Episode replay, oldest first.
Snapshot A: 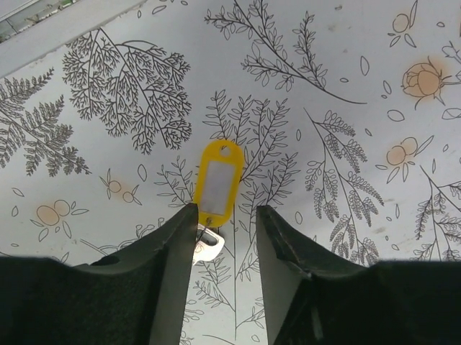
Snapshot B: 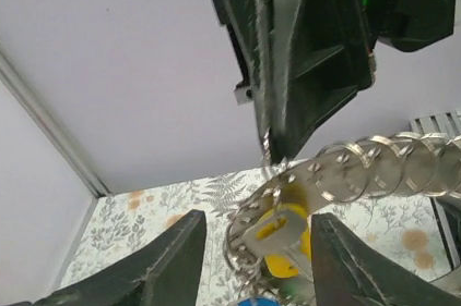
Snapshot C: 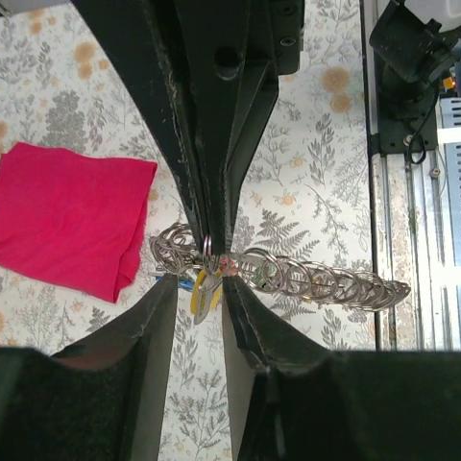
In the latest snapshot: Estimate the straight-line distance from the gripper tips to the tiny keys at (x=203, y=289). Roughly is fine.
0.02 m
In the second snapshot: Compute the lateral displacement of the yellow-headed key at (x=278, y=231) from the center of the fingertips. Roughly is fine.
0.01 m to the right
